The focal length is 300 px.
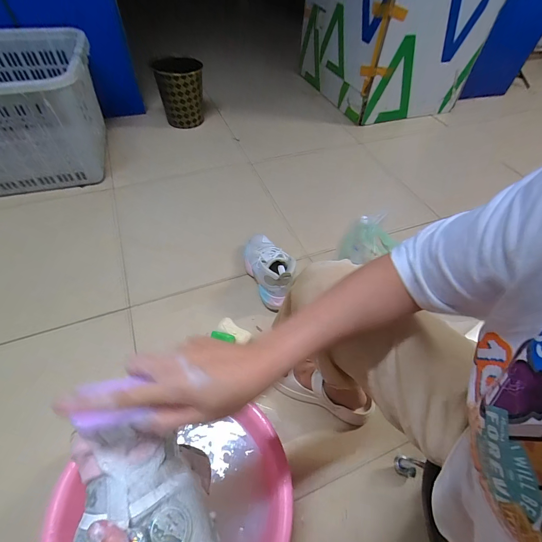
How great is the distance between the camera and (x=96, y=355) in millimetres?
804

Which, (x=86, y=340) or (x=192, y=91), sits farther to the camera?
(x=192, y=91)

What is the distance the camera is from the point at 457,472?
37.5 cm

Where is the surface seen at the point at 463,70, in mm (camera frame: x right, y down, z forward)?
(1093, -1137, 1690)

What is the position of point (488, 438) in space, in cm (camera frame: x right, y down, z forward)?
(18.1, 13.9, 24.7)

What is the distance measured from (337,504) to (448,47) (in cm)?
200.9

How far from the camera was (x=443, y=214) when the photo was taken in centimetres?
248.3

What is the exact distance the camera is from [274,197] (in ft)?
5.86

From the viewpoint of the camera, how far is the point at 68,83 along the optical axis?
1.05 metres

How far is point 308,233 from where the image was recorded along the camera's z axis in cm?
212.6

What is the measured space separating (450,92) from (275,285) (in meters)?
1.71

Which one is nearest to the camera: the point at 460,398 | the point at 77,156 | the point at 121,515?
the point at 121,515

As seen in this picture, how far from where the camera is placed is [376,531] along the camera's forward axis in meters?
0.61

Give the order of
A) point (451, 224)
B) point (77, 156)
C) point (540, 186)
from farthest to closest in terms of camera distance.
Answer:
1. point (77, 156)
2. point (451, 224)
3. point (540, 186)

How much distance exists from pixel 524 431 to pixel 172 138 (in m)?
1.81

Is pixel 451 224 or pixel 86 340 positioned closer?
pixel 451 224

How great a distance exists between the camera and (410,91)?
5.526 feet

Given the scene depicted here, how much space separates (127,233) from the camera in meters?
1.07

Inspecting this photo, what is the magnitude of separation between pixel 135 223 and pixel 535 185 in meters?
1.15

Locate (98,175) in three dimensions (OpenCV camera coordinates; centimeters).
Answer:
(-72.9, -40.4, 125.9)

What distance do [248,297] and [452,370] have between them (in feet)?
2.06

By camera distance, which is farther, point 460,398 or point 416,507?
point 416,507

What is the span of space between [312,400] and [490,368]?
0.52 m
